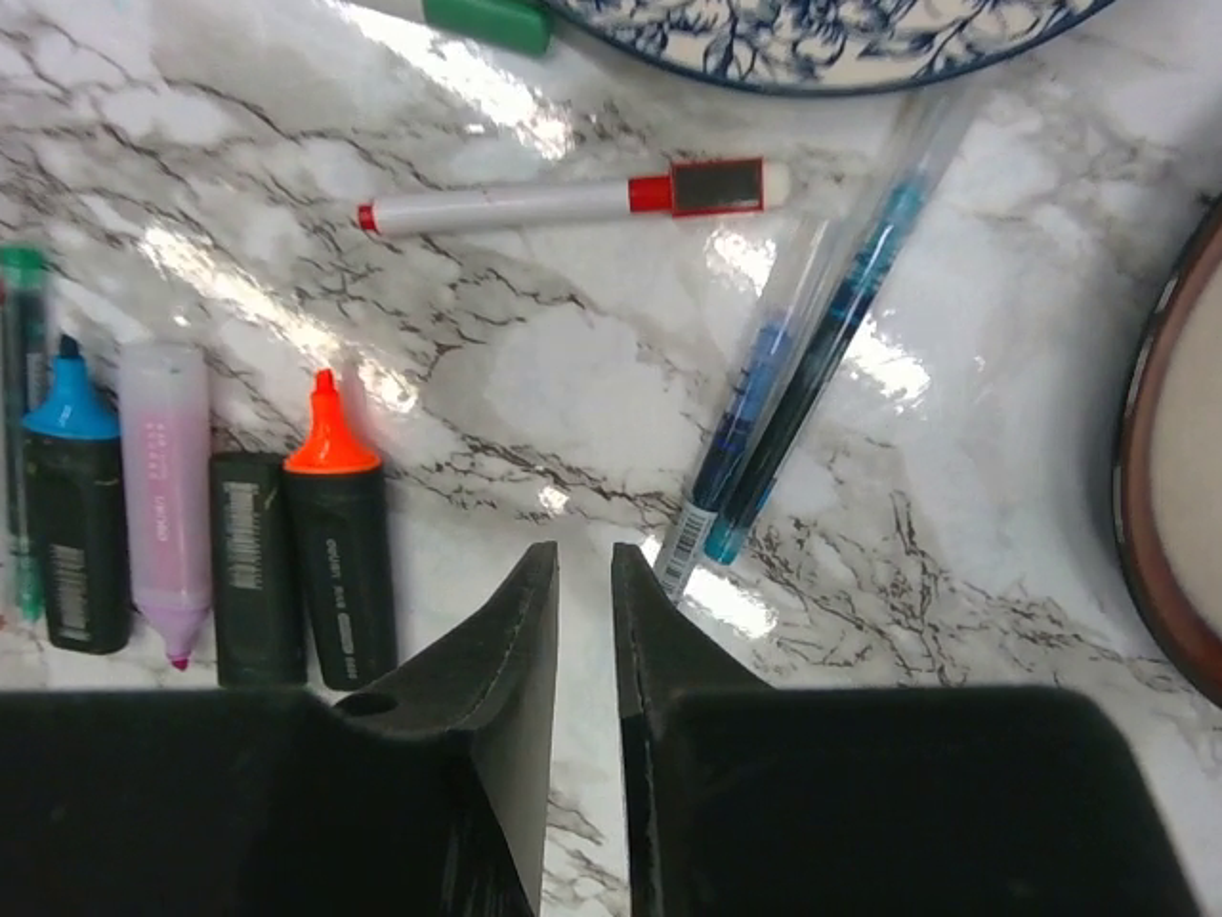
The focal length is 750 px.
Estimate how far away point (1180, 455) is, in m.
0.200
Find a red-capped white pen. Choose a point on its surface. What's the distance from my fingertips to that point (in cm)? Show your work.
Where the fingertips would meet: at (585, 561), depth ≈ 14.9 cm
Red-capped white pen: at (722, 186), depth ≈ 18.4 cm
Forward = object depth - fingertip depth = 18.4 - 14.9 = 3.5 cm
Right of the fingertips ≈ 3.2 cm
Down from the fingertips ≈ -8.8 cm
Total distance = √(forward² + right² + down²) = √(3.5² + 3.2² + (-8.8)²) = 10.0 cm
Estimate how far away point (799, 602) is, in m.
0.229
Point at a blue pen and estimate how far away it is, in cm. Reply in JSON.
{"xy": [940, 115], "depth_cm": 18.7}
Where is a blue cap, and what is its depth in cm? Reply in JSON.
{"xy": [73, 411], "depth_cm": 20.8}
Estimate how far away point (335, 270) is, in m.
0.206
